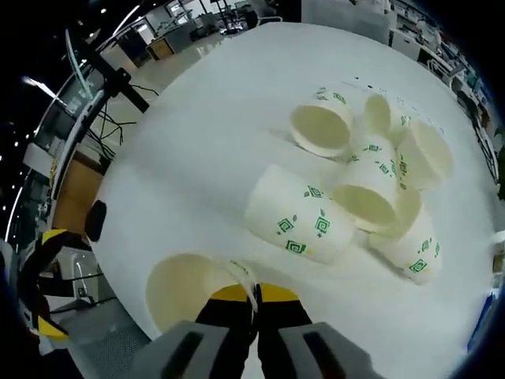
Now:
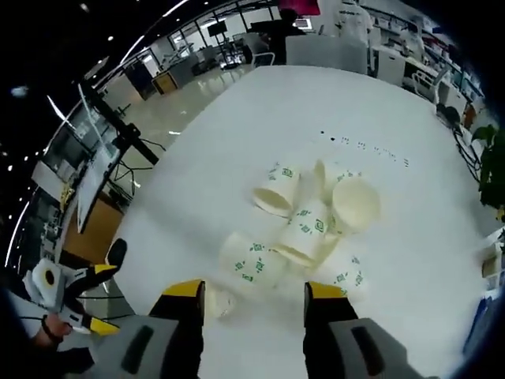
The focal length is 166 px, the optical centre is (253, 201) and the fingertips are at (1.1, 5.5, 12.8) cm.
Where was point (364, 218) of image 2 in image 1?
[442, 170]
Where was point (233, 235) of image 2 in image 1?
[274, 170]
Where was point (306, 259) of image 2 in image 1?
[382, 216]
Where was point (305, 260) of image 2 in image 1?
[378, 219]
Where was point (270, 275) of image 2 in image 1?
[334, 244]
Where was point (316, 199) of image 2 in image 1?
[382, 136]
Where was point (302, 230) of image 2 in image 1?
[381, 169]
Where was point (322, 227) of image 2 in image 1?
[396, 173]
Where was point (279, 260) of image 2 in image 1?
[345, 217]
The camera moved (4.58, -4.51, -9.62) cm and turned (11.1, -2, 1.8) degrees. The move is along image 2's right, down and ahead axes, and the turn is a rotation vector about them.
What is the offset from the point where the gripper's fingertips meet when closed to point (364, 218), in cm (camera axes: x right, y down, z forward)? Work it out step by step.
In image 1: (442, 170)
Lens distortion: too large to triangulate
Estimated depth ~ 17.1 cm
Right of the camera ~ 13.8 cm
Down from the camera ~ 2.1 cm
Offset = (right, down, depth) - fingertips = (13.8, 2.1, 17.1) - (1.1, 5.5, 12.8) = (12.7, -3.4, 4.3) cm
Between the fingers? no
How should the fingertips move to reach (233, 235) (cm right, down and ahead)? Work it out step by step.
In image 1: (274, 170)
Lens distortion: small
Without the rotation = (274, 170) rotated by (-11.1, 2, -1.8) degrees = (279, 202)
Parallax in x = 279 - 233 = 46 px
Pixels from centre = 279 - 253 = 26 px
Depth = (focal length * move right - pixels from centre * move ahead) / parallax = (166 * 4.58 - 26 * (-9.62)) / 46 = (760.28 - (-250.12)) / 46 = 1010.4 / 46 = 22.0 cm
Right of the camera = (x - centre x) * depth / focal length = (233 - 253) * 22.0 / 166 = -2.7 cm
Down from the camera = (y - centre y) * depth / focal length = (235 - 201) * 22.0 / 166 = 4.5 cm
Offset = (right, down, depth) - fingertips = (-2.7, 4.5, 22.0) - (1.1, 5.5, 12.8) = (-3.8, -1.0, 9.2) cm
Between the fingers? no
